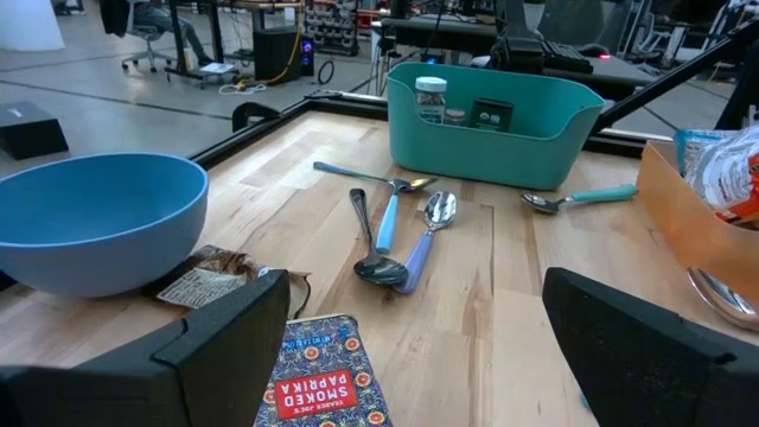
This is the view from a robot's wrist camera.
Query: How much distance separates the camera from the spoon seen at 383,272? [inches] Return JSON.
Result: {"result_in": 12.4}
Query: How far is the container seen at 525,158 from me, looking through this camera? [inches] Return JSON.
Result: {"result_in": 19.0}
Query: 5.1in wide hole, the container seen at 525,158 pass or not
Return JSON.
Result: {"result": false}
Query: Distance of the jar seen at 431,87 from the lens? [inches] Return JSON.
Result: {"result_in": 21.5}
